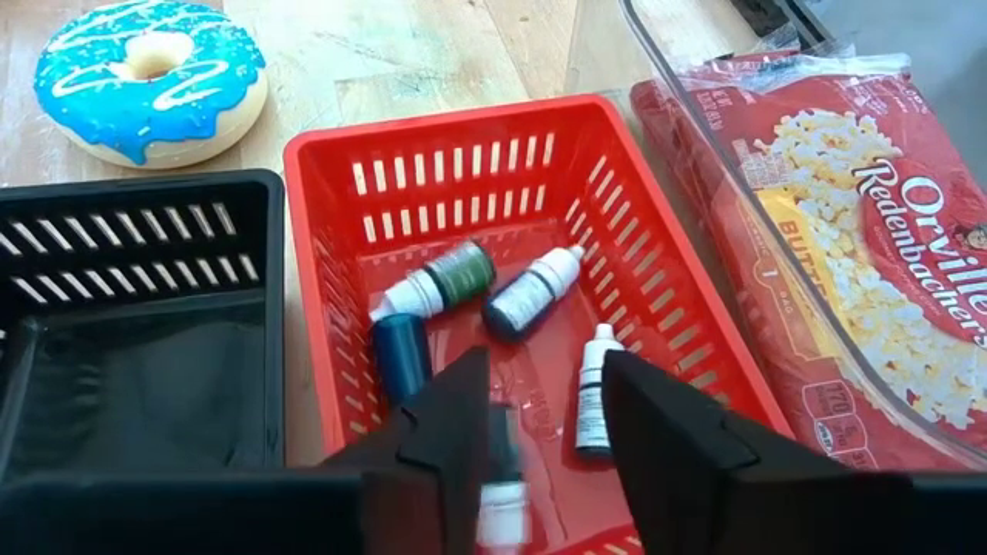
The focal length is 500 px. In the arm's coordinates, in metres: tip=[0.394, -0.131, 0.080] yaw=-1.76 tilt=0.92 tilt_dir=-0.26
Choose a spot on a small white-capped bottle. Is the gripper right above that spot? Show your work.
Small white-capped bottle: pixel (501, 486)
Where the gripper would land: (508, 441)
Gap right in the picture ≈ -0.002 m
Gap up in the picture ≈ -0.015 m
Picture right, in the arm's axes = (cos(yaw), sin(yaw)) = (cos(-1.76), sin(-1.76)) = (-0.188, -0.982)
Picture up, in the arm's axes = (-sin(yaw), cos(yaw)) = (0.982, -0.188)
Move = gap right × picture right + gap up × picture up = -0.002 × (-0.188, -0.982) + (-0.015) × (0.982, -0.188) = (-0.014, 0.005) m
New position = tip + move = (0.394, -0.131) + (-0.014, 0.005) = (0.380, -0.126) m
Length of the move = √((-0.014)² + 0.005²) = 0.015 m
Lined up (within 0.02 m)? 0.015 < 0.02, so yes
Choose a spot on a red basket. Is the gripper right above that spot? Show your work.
Red basket: pixel (448, 147)
Where the gripper would land: (508, 441)
Gap right in the picture ≈ -0.024 m
Gap up in the picture ≈ 0.090 m
Picture right, in the arm's axes = (cos(yaw), sin(yaw)) = (cos(-1.76), sin(-1.76)) = (-0.188, -0.982)
Picture up, in the arm's axes = (-sin(yaw), cos(yaw)) = (0.982, -0.188)
Move = gap right × picture right + gap up × picture up = -0.024 × (-0.188, -0.982) + 0.090 × (0.982, -0.188) = (0.093, 0.007) m
New position = tip + move = (0.394, -0.131) + (0.093, 0.007) = (0.487, -0.124) m
Length of the move = √(0.093² + 0.007²) = 0.093 m
Lined up (within 0.02 m)? 0.093 ≥ 0.02, so no
